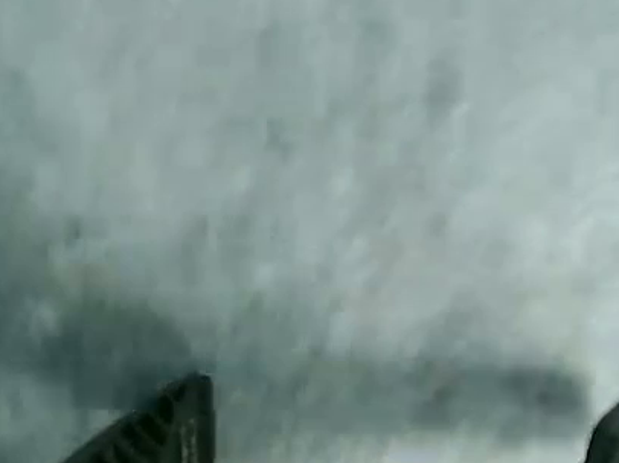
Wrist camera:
1. How far apart are point (61,160) and point (273,93) in real space, point to point, in centimeters? No need to be exact.
4 cm
2. From the camera, how far is point (339,332), in centimeters? No need to be exact.
12 cm
3. How much is the distance from point (46,19) to point (563,160), in centimeters? No need to be exact.
9 cm
4. In this picture, how far from the camera is point (371,201), in centimeters? No need to be exact.
12 cm
5. Quick one: depth of point (234,194), in centimeters? No need to be exact.
12 cm
6. what is distance of point (563,160) to the camera
Use centimeters. No need to be exact.
12 cm
7. How far away from the viewer does point (273,93) sit, in centimeters? No need to be exact.
12 cm
